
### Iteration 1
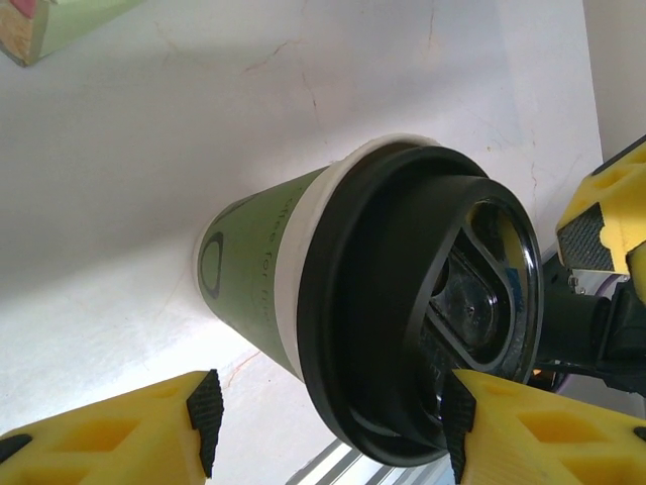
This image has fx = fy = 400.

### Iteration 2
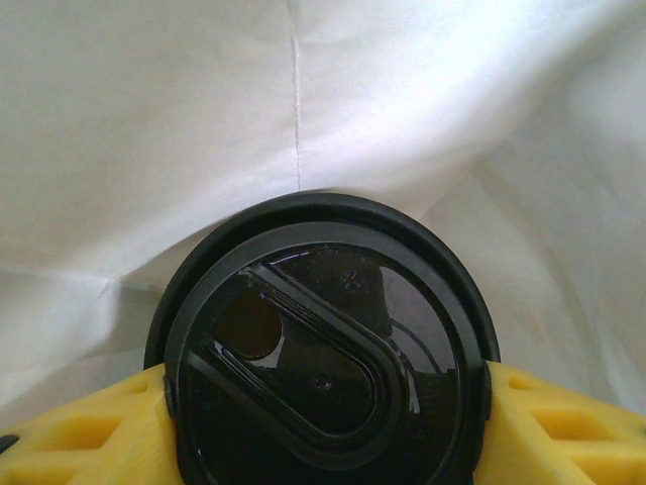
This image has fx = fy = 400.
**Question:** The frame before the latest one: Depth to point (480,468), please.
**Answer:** About 72 millimeters.

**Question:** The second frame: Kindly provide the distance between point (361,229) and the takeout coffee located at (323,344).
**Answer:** About 27 millimeters.

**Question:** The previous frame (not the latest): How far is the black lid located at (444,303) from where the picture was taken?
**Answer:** About 104 millimeters.

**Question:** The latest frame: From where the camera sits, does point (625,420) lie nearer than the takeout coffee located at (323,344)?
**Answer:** Yes.

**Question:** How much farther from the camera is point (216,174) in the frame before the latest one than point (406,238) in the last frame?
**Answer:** 92 millimeters.

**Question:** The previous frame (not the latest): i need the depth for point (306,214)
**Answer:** About 99 millimeters.

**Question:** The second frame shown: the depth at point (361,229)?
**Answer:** About 92 millimeters.

